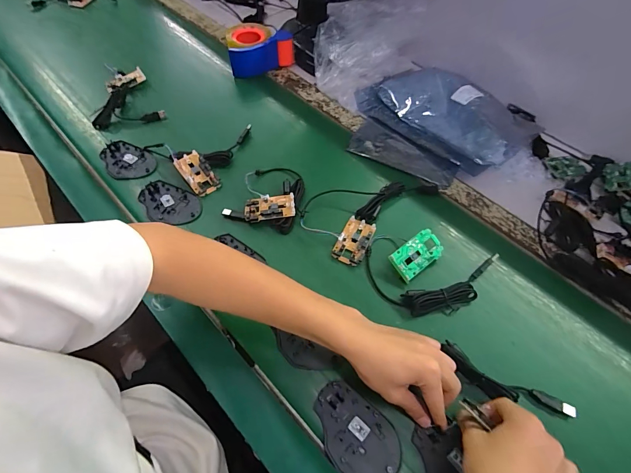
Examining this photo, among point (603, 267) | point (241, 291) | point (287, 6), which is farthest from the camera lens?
point (287, 6)

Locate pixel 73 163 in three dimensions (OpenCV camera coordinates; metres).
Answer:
(-0.436, -0.131, 0.613)

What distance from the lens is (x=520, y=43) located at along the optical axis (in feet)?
2.27

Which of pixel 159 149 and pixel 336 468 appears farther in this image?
pixel 159 149

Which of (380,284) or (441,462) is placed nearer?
(441,462)

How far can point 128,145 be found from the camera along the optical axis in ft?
2.06

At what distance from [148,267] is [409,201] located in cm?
41.8

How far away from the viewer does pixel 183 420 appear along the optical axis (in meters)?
0.51

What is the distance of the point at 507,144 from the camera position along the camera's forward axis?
0.63 m

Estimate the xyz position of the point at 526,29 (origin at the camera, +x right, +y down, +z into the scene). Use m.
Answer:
(0.414, -0.407, 0.669)

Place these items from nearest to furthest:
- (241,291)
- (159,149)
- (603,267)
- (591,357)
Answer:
(241,291)
(591,357)
(603,267)
(159,149)

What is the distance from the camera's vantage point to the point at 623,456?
1.257 ft

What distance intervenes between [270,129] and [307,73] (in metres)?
0.20

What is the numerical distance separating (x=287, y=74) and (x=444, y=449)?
2.476 ft

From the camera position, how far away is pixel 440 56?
30.35 inches

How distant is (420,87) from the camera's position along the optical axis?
698 millimetres

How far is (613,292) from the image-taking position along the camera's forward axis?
0.50 meters

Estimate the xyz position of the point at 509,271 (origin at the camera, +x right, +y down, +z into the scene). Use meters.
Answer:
(0.292, 0.052, 0.513)

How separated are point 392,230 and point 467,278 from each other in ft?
0.43

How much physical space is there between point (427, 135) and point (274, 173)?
11.87 inches

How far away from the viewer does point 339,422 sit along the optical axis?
0.39 m

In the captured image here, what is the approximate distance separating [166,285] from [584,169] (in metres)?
0.74

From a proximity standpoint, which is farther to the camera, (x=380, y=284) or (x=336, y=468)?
(x=380, y=284)
